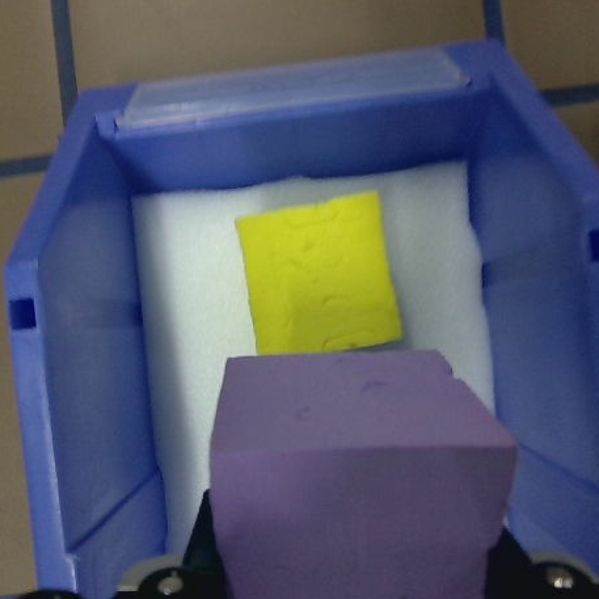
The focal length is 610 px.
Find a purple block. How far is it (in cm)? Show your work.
Location: (362, 485)
Endpoints: (210, 483), (511, 483)
Size in the image = 511 - 210 = 301 px
True size ≈ 5.6 cm
Distance = focal length × true size / size in the image = 610 × 5.6 / 301 = 11.3 cm
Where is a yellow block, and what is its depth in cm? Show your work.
Location: (319, 289)
Endpoints: (249, 290), (388, 265)
Size in the image = √((388 - 249)² + (290 - 265)²) = 141 px
True size ≈ 5.7 cm
Distance = focal length × true size / size in the image = 610 × 5.7 / 141 = 24.7 cm
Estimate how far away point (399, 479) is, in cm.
11.3
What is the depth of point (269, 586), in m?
0.121
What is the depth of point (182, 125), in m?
0.270
